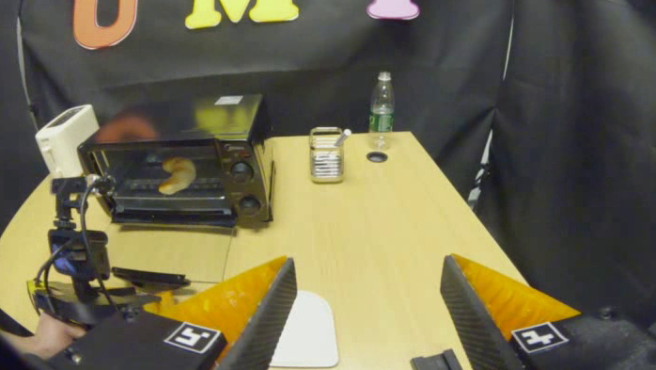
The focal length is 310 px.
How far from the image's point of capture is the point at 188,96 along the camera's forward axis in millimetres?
861

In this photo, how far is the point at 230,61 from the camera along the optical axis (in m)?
0.823

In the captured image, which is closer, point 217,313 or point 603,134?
point 217,313

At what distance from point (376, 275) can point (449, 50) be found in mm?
866

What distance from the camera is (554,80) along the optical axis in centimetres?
68.3

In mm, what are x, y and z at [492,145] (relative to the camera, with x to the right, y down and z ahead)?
(656, -166, 1067)

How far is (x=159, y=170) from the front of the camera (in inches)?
23.09

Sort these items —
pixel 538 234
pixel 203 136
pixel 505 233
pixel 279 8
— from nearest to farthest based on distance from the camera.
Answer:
1. pixel 203 136
2. pixel 279 8
3. pixel 538 234
4. pixel 505 233

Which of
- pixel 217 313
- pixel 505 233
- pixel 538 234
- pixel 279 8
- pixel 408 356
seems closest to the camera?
pixel 217 313

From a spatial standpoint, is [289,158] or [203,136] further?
[289,158]

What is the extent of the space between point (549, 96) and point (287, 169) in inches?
33.10

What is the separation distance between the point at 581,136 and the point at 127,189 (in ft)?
3.830

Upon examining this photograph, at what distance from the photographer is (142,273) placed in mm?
387

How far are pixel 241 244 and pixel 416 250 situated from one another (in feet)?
0.999

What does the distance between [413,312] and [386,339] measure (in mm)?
63

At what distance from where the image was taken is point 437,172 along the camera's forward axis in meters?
0.688

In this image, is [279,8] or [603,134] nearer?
[603,134]

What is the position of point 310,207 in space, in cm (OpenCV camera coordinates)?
(-3.5, 5.2, 60.0)

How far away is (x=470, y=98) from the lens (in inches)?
38.07

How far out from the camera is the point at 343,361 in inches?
12.69

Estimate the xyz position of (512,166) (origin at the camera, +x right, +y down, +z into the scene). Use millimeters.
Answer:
(680, -61, 960)

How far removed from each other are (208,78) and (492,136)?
108.0 centimetres

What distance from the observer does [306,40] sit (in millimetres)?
816
